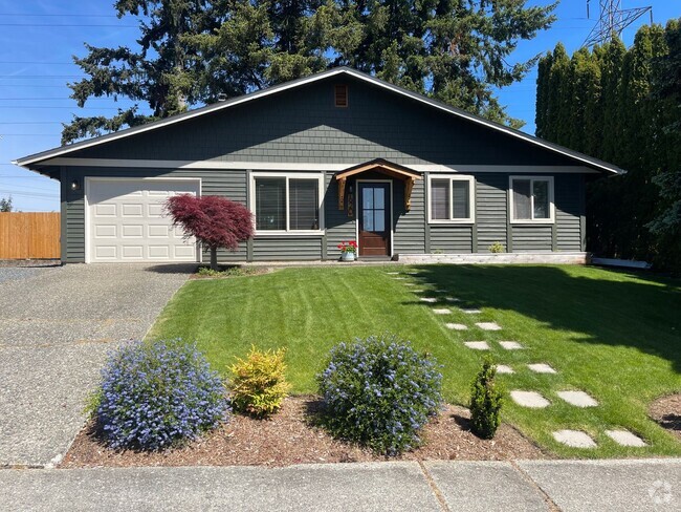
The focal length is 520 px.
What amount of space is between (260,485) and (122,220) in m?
11.5

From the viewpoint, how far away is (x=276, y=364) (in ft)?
14.8

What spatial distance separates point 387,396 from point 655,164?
12916 mm

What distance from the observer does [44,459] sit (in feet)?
12.1

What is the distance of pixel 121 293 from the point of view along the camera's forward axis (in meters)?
9.10

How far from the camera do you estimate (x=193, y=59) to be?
28391 millimetres

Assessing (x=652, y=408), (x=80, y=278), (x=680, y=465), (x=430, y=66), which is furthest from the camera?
(x=430, y=66)

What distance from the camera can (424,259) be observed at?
1366 centimetres

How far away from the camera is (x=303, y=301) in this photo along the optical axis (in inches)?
318

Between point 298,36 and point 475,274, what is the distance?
1783 centimetres

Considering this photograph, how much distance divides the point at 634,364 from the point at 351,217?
916 cm

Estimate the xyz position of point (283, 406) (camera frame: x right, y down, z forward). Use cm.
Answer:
(-52, 136, 468)

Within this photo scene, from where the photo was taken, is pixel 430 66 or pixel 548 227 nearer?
pixel 548 227

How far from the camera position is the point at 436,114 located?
14562mm

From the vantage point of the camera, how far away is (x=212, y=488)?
11.1 feet

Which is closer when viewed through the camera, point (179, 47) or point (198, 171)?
point (198, 171)

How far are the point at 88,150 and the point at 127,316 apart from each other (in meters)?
7.21

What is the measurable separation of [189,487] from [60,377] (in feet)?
8.54

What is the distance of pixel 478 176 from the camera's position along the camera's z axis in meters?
14.8

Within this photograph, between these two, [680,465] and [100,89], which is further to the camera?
[100,89]

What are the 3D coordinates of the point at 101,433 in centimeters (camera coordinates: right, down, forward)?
(-189, 140, 408)

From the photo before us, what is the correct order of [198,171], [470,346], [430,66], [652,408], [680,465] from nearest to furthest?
1. [680,465]
2. [652,408]
3. [470,346]
4. [198,171]
5. [430,66]

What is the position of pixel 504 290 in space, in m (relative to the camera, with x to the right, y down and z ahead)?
(2.98, 0.62, 9.38)
